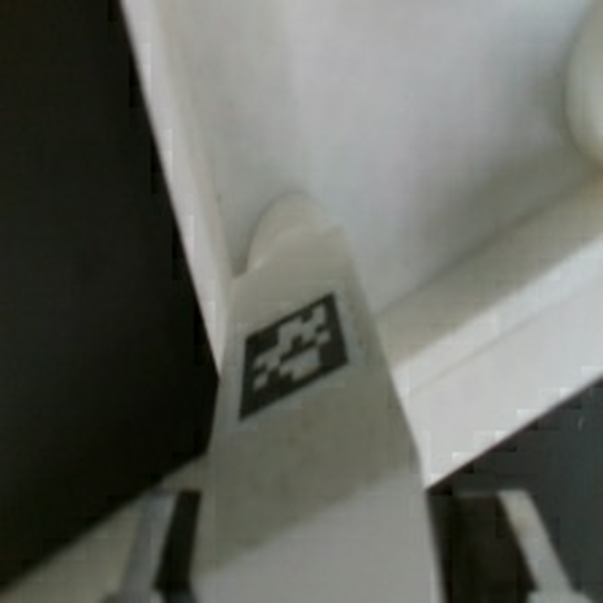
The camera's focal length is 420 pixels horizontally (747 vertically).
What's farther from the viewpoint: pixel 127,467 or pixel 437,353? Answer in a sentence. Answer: The more distant is pixel 127,467.
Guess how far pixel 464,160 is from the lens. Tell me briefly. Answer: Roughly 14.7 centimetres.
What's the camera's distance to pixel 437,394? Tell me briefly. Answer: Approximately 13.4 centimetres.
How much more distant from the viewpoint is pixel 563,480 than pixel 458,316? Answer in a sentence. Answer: That's about 4.6 centimetres.
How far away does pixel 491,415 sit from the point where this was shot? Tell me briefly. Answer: About 13.7 centimetres from the camera.
